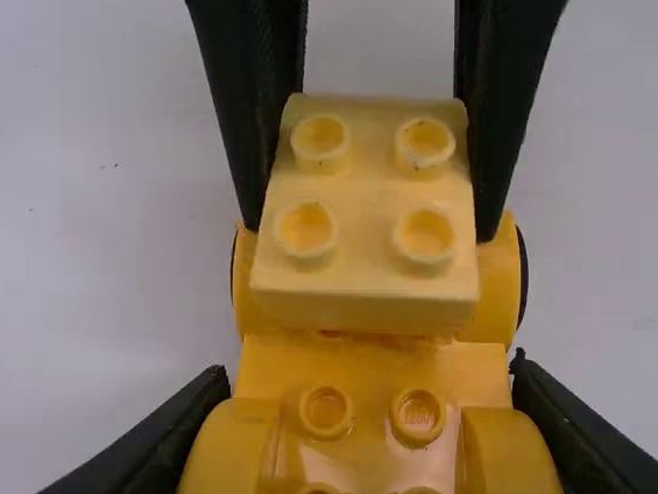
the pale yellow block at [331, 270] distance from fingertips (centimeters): 4.0
